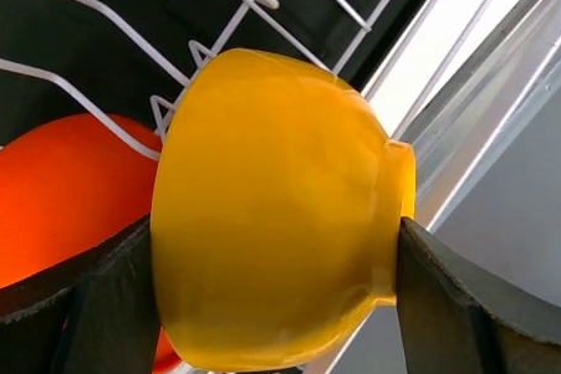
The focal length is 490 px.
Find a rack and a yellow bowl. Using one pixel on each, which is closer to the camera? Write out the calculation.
Rack: pixel (509, 85), depth ≈ 19.5 cm
Yellow bowl: pixel (285, 188), depth ≈ 12.4 cm
Comparison: 12.4 < 19.5
Closer to the camera: yellow bowl
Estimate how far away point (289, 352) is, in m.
0.133
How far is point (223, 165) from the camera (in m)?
0.125
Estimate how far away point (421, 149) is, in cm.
38.3
